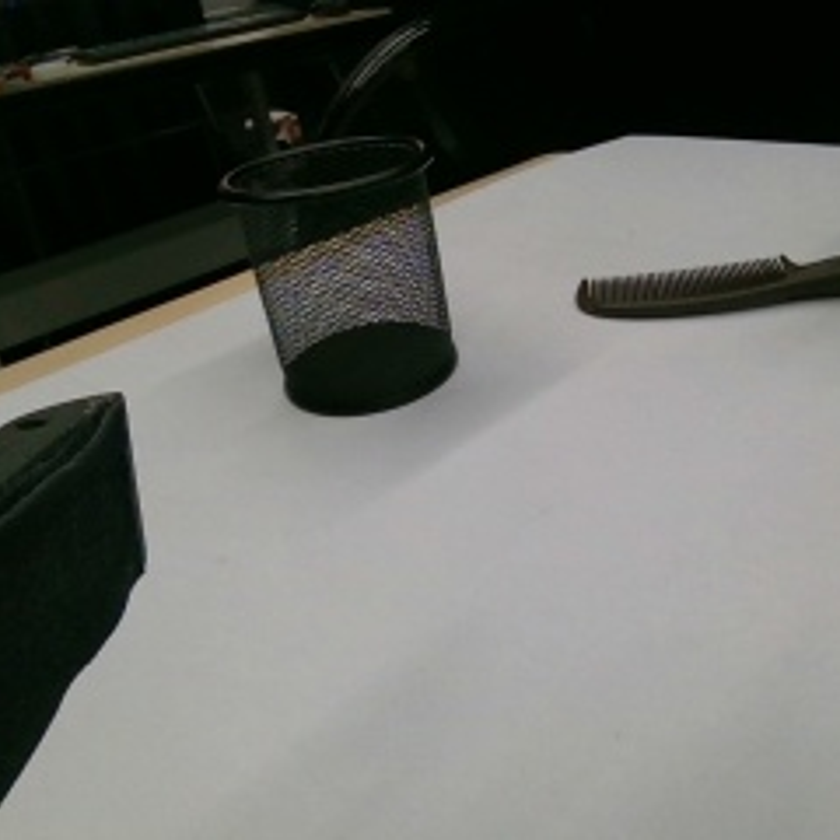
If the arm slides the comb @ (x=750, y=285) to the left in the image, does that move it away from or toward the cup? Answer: toward
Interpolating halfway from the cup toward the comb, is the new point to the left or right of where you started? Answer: right
